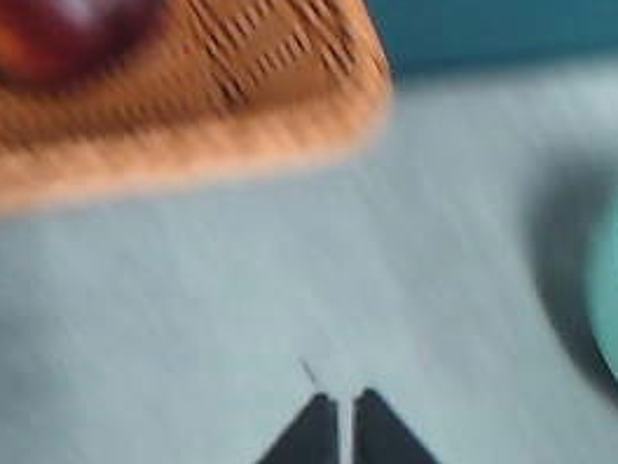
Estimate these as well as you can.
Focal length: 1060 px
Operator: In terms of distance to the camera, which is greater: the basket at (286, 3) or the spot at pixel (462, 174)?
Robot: spot at pixel (462, 174)
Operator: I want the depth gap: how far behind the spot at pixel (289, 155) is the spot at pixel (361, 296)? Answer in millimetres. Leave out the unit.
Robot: 58
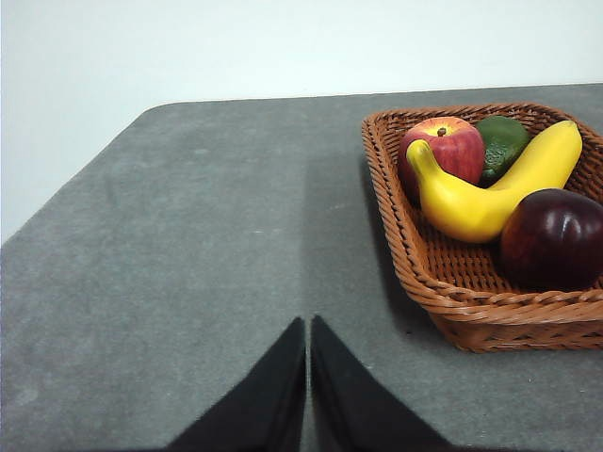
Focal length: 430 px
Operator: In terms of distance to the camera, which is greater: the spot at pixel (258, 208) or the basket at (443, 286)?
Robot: spot at pixel (258, 208)
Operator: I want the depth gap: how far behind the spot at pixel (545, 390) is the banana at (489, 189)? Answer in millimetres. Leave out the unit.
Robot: 79
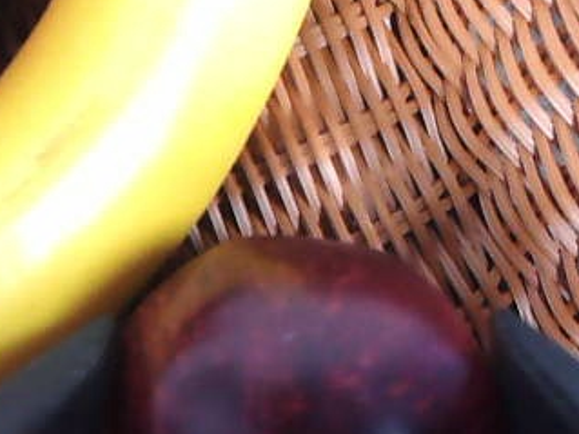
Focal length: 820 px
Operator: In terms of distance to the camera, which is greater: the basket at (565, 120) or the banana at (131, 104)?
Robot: basket
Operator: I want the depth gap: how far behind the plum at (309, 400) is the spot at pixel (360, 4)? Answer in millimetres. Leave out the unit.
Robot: 83
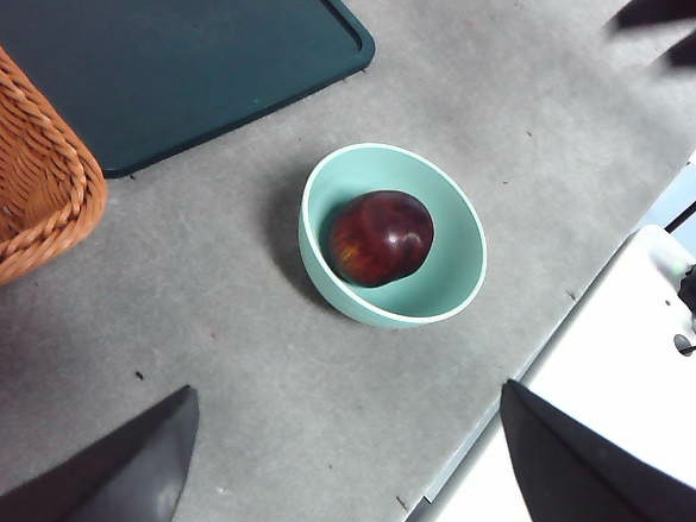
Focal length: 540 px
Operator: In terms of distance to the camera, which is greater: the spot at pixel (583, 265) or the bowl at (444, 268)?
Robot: spot at pixel (583, 265)
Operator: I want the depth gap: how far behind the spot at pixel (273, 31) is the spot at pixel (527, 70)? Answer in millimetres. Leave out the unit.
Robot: 117
